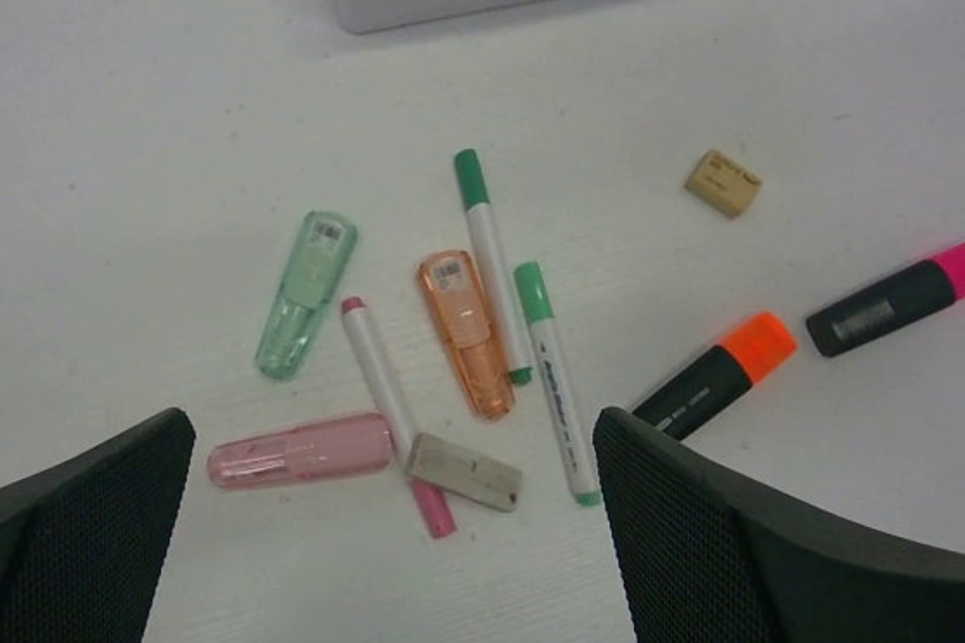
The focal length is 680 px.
> distance from fingertips to the orange-ended highlighter at (447, 274) (mm)?
192
> Distance of the barcode label at (874, 316) from the lens (mm)?
341
> How far forward until the jaws are level with the green cap at (527, 274) (mm)?
173
> Is the barcode label at (874, 316) on the gripper's right or left side?
right
> What is the lateral distance, with direction, from the gripper tips to the small tan eraser at (719, 179) (mm)?
right: 165
> Tell me the sideways offset of the green cap at (527, 274) relative to the end effector. [mm]
right: 63
